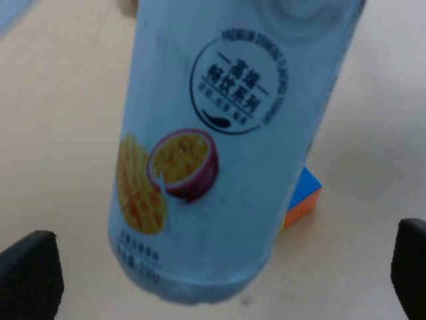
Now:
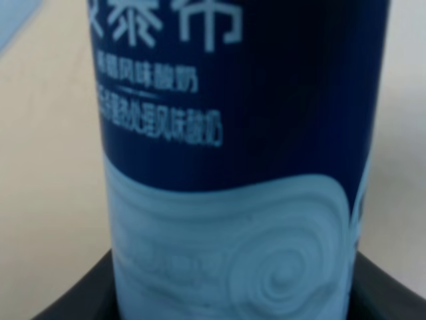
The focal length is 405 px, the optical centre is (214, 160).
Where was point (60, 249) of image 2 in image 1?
[68, 200]
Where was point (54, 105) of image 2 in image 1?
[72, 66]
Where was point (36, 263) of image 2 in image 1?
[44, 210]
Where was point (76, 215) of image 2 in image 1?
[85, 170]
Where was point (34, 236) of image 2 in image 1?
[44, 186]
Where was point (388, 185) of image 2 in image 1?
[382, 172]
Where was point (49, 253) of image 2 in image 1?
[57, 203]
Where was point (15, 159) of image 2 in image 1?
[31, 113]
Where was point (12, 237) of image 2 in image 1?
[23, 185]
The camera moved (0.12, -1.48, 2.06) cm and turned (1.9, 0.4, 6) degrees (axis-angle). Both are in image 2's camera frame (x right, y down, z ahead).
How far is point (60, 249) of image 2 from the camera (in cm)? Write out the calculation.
In image 1: (68, 200)
Lens distortion: small
Without the rotation = (68, 200) rotated by (-1.9, -0.4, -6) degrees = (70, 229)
Disparity in y = 229 − 249 = -20 px
Pixels from centre = 229 − 160 = 69 px
Depth = (focal length × move down − pixels from centre × move ahead) ÷ disparity = (405 × (-1.48) − 69 × 2.06) ÷ (-20) = (-599.4 − 142.14) ÷ (-20) = -741.54 ÷ (-20) = 37.1 cm
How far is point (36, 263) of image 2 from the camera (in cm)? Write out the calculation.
In image 1: (44, 210)
Lens distortion: small
Without the rotation = (44, 210) rotated by (-1.9, -0.4, -6) degrees = (47, 242)
Disparity in y = 242 − 263 = -21 px
Pixels from centre = 242 − 160 = 82 px
Depth = (focal length × move down − pixels from centre × move ahead) ÷ disparity = (405 × (-1.48) − 82 × 2.06) ÷ (-21) = (-599.4 − 168.92) ÷ (-21) = -768.32 ÷ (-21) = 36.6 cm
